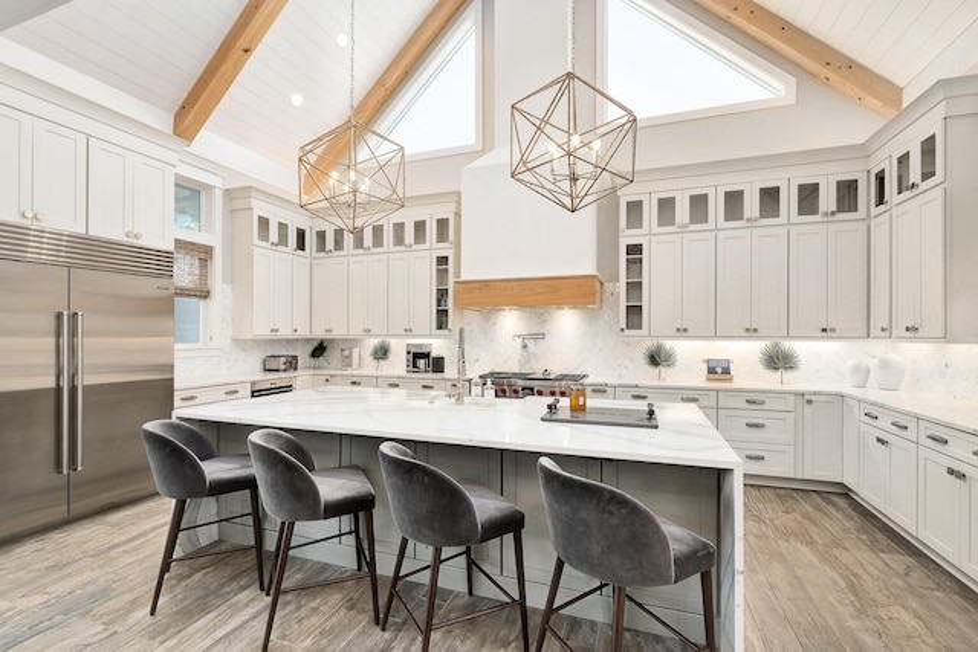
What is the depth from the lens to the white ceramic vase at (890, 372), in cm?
396.1
